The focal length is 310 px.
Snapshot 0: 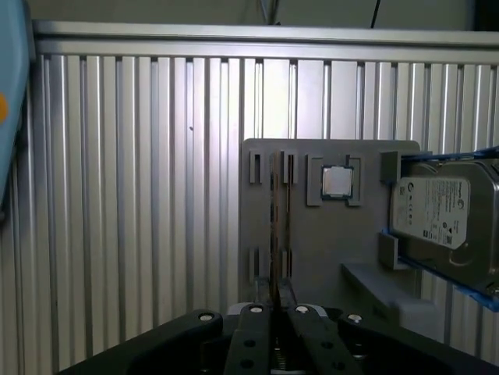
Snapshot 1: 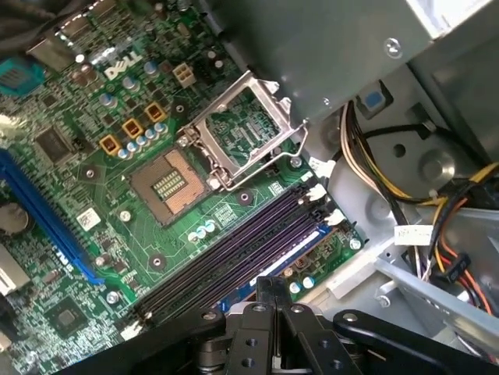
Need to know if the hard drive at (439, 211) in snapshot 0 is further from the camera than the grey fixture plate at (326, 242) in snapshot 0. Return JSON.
{"value": false}
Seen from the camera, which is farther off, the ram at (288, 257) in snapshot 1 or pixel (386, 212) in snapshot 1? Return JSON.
{"value": "pixel (386, 212) in snapshot 1"}
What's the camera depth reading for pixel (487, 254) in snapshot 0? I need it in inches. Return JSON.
{"value_in": 8.7}
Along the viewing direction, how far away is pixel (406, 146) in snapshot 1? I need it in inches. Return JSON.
{"value_in": 9.1}
